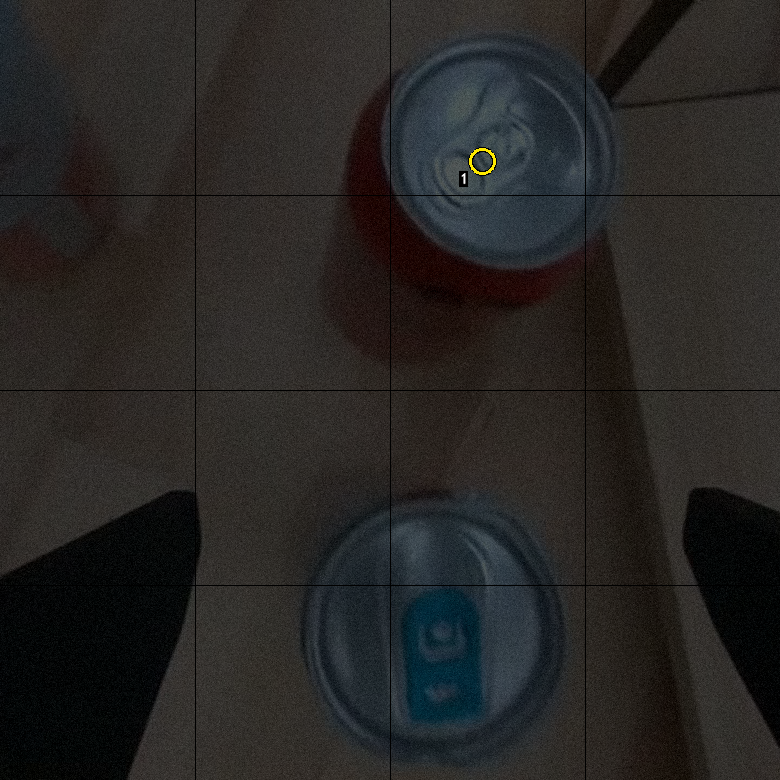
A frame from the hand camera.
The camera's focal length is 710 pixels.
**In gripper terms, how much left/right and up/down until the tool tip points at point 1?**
Right by 10 millimeters and up by 49 millimeters

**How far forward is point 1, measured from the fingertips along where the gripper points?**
62 millimeters

